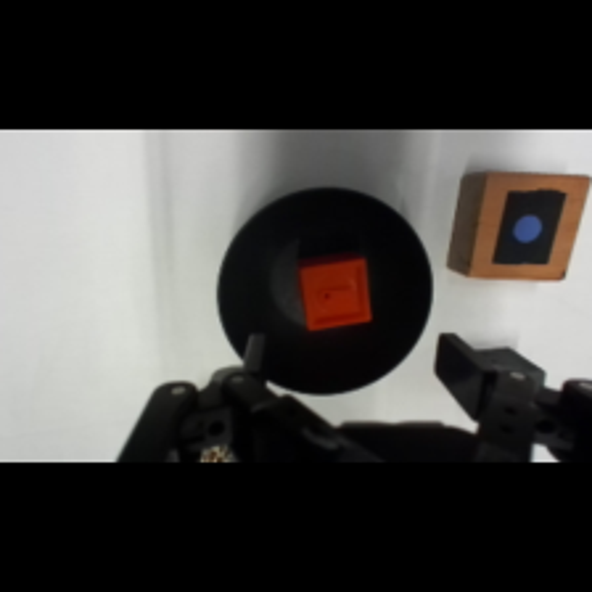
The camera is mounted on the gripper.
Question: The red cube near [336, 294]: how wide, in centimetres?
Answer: approx. 5.7 cm

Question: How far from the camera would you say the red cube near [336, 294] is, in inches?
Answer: approx. 10.8 in

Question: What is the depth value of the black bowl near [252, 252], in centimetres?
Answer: approx. 28.0 cm

